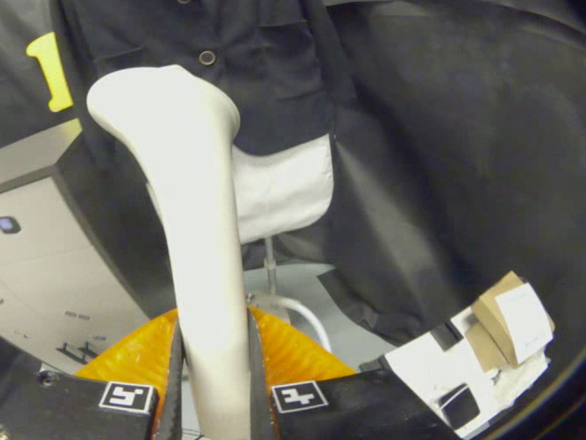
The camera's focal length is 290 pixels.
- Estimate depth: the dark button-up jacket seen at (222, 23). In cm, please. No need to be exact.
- I'd estimate 31 cm.
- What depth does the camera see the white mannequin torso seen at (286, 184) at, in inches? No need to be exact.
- 19 in from the camera.
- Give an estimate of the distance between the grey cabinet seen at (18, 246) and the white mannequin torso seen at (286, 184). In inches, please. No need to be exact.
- The distance is about 19 in.
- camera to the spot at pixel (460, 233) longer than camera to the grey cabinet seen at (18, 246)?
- Yep
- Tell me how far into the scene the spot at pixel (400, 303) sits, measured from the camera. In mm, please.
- 1050 mm.
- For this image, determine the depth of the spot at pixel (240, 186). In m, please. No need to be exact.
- Close to 0.45 m.
